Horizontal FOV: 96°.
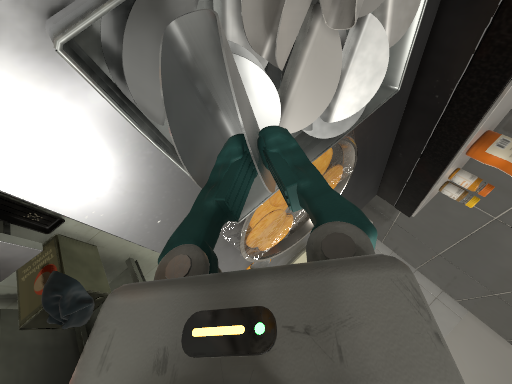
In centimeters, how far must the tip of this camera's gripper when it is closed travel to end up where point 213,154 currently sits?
2.8

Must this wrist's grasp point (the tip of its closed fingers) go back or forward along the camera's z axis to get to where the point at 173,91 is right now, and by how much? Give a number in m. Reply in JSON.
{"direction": "back", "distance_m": 0.024}

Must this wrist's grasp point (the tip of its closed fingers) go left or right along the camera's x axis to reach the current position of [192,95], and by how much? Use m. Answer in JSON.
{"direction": "left", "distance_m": 0.032}

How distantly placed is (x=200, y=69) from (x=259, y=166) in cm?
5.4

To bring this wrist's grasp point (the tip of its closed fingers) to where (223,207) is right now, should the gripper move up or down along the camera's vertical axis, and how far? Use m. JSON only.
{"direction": "down", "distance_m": 0.030}

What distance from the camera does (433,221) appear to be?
125.3 centimetres

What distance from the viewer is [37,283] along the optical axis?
99.5 centimetres

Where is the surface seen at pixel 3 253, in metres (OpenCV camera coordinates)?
(-0.829, 0.202, 0.754)

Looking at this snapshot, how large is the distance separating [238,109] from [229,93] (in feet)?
0.129

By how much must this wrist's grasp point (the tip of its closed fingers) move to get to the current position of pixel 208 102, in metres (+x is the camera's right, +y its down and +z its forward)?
(-0.027, -0.024, 0.002)

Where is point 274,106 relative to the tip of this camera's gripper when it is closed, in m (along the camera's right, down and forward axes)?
(0.014, -0.048, 0.072)

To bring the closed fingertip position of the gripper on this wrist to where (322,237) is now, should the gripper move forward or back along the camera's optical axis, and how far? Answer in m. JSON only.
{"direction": "back", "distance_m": 0.053}

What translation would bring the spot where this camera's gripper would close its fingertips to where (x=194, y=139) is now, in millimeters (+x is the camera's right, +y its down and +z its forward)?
(-32, -2, -8)

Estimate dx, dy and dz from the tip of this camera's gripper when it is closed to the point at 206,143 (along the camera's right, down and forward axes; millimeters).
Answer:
(-28, -2, 2)

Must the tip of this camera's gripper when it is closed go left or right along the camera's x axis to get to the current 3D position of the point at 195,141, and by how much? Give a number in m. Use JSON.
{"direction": "left", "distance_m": 0.032}

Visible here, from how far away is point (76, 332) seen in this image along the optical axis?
136.9cm

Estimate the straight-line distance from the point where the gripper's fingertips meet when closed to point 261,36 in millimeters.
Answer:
113

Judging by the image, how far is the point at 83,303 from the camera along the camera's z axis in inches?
39.22

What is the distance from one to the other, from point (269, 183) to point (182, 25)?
8.1cm

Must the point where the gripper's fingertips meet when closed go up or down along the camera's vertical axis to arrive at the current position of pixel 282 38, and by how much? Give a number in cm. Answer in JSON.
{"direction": "up", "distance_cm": 7.9}
